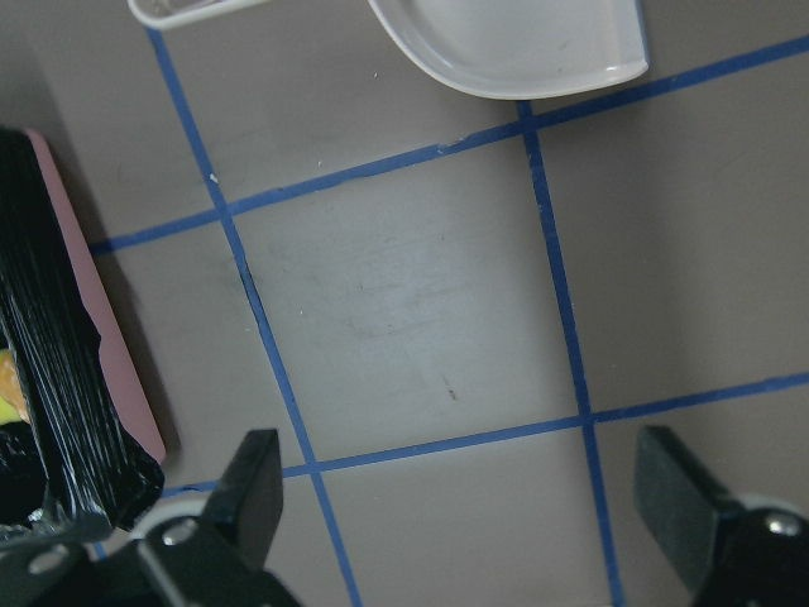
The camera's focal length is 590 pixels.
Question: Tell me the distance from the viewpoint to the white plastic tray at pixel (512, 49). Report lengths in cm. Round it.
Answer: approximately 40 centimetres

